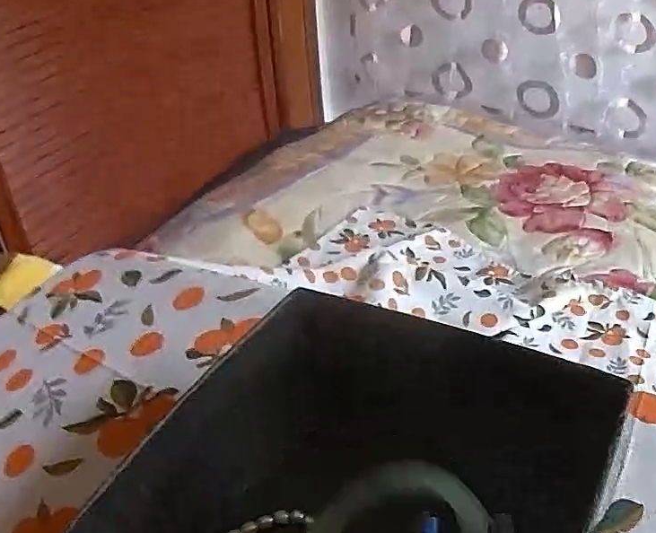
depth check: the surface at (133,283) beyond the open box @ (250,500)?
yes
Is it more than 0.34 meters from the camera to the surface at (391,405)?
no
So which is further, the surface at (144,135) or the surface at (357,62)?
surface at (357,62)
